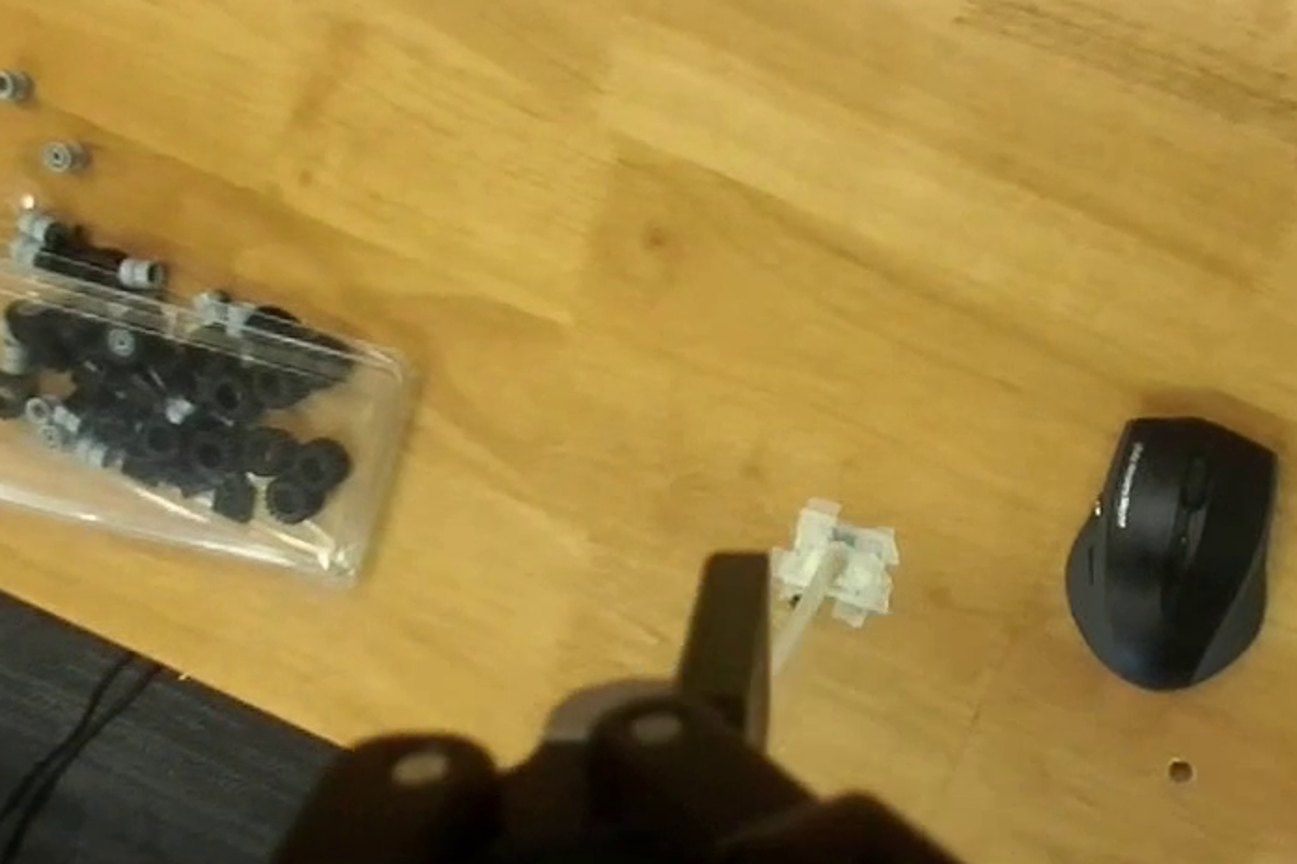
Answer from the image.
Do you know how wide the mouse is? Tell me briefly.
Maybe 0.066 m.
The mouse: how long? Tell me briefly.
It's about 0.100 m long.
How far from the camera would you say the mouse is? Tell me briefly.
The mouse sits about 0.471 m away.
